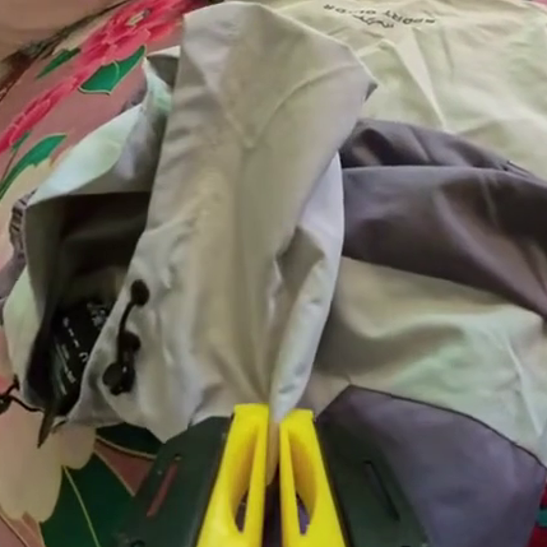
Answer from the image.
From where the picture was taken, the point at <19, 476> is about 13 in away.
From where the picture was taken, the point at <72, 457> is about 12 in away.
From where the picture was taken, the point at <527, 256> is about 7 in away.
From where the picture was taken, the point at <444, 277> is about 8 in away.
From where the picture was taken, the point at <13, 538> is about 12 in away.
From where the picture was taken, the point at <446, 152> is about 10 in away.
